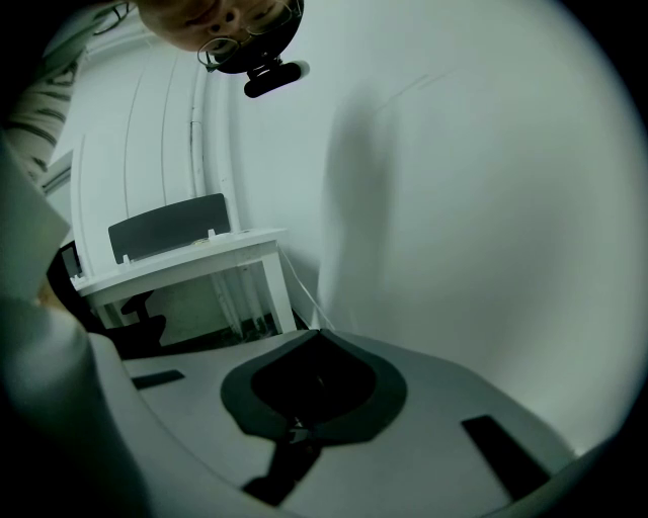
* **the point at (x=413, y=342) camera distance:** 290 millimetres
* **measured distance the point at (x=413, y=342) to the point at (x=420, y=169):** 344 millimetres
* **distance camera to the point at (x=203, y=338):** 893 millimetres
